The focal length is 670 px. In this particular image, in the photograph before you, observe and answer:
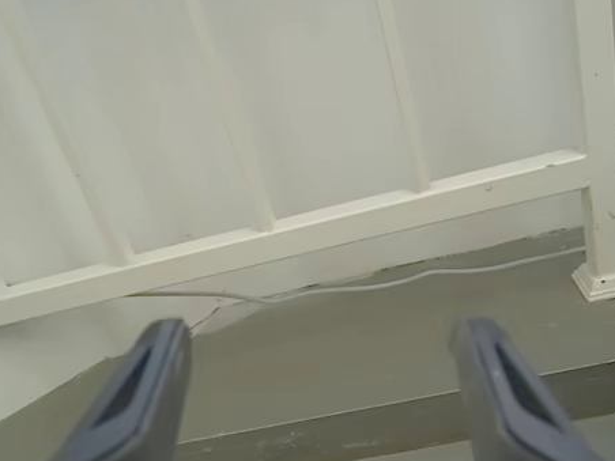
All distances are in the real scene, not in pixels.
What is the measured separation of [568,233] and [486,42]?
0.929 feet

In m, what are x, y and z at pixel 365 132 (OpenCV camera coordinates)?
(0.083, -0.139, 0.981)

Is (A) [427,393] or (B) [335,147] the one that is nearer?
(A) [427,393]

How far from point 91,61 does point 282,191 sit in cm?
32.6

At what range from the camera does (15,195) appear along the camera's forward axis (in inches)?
35.63

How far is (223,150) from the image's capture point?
998mm

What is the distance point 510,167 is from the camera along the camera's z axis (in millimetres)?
759

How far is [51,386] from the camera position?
96.7 cm

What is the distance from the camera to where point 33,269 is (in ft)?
3.036

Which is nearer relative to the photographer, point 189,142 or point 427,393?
point 427,393

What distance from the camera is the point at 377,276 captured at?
0.983 metres

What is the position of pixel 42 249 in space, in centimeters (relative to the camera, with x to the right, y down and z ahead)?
(-37.6, 2.8, 93.7)

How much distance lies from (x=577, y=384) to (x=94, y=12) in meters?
0.769

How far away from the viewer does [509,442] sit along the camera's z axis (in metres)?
0.081

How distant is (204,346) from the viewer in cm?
94.3

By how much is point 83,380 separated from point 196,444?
0.294 metres

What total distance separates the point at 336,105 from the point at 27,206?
17.88 inches

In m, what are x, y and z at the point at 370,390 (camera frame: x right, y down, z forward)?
(0.072, 0.184, 0.748)

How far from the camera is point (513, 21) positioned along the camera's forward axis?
914 mm

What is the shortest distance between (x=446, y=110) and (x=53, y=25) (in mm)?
557
